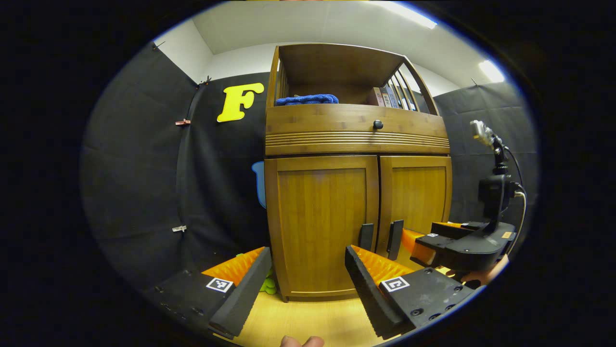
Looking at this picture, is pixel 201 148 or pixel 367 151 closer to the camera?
pixel 367 151

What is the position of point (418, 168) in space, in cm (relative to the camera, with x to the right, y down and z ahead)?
(31.1, -2.3, 34.9)

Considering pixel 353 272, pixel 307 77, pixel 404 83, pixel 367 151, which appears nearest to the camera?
pixel 353 272

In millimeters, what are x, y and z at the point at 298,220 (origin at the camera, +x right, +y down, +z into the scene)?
(-22, 126, 365)

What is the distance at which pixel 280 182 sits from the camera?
0.37 m

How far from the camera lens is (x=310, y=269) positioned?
0.36 m

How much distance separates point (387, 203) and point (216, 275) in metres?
0.39

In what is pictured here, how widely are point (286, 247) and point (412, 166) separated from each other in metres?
0.42

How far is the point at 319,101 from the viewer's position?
1.349ft

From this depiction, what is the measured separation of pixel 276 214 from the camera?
360 millimetres

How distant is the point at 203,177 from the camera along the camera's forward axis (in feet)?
2.46

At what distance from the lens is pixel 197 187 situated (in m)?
0.74

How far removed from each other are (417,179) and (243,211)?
811 millimetres

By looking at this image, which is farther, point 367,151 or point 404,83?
point 404,83

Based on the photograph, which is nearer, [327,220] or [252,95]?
[327,220]

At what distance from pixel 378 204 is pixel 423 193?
15.6 cm

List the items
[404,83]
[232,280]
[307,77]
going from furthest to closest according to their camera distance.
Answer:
[307,77], [404,83], [232,280]

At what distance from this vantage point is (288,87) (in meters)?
0.71

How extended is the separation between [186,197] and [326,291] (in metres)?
0.91

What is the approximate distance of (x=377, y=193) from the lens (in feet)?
1.16

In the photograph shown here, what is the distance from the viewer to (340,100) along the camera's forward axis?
2.504 ft

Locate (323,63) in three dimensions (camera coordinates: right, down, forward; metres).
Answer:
(0.078, -0.623, 0.557)

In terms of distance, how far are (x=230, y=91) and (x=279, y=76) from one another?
1.718ft
